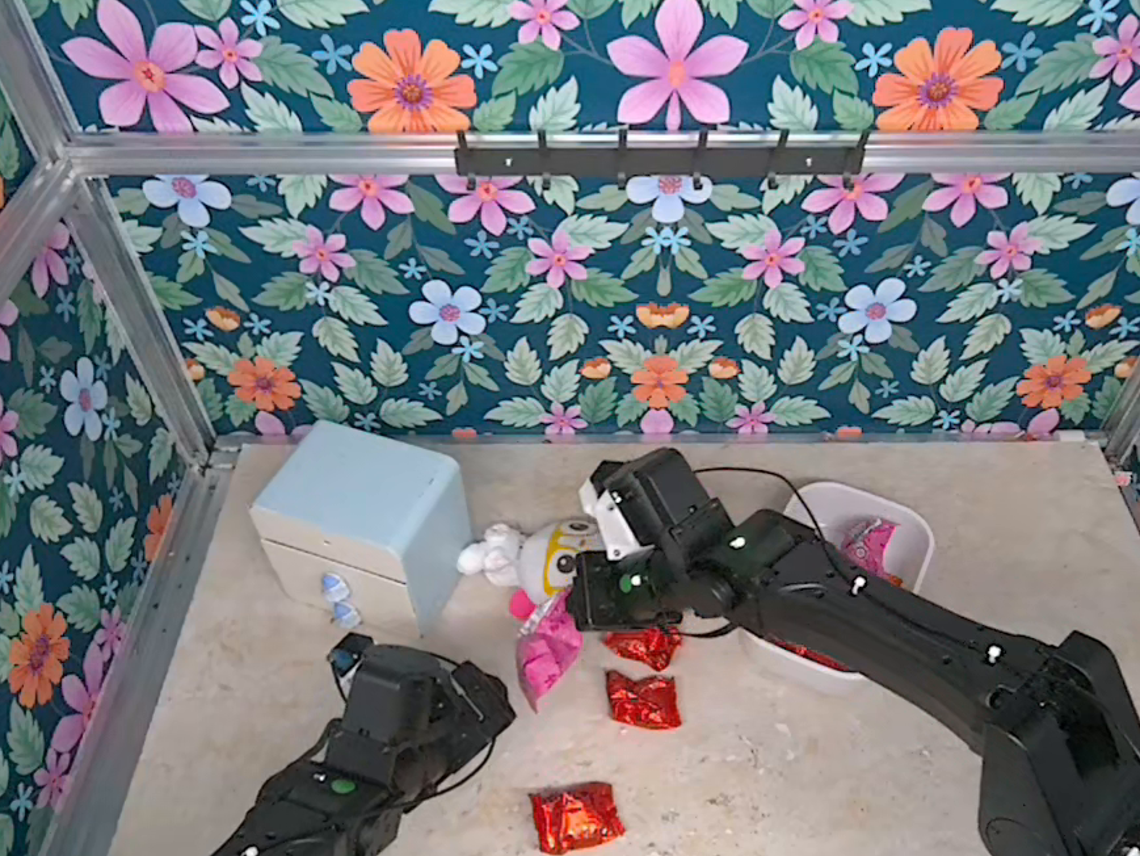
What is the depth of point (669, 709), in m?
0.960
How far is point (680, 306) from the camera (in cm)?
112.0
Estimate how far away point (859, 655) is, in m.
0.603
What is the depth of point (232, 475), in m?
1.200
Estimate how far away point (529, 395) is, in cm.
121.5
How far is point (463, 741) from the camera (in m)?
0.791
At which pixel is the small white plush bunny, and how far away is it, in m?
(493, 554), 1.057 m
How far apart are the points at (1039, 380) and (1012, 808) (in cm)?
81.5
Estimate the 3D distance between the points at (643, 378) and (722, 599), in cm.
58.3
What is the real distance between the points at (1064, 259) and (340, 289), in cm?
81.3
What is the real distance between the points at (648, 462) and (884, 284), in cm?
51.7
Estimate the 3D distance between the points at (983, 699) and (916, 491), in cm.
68.8
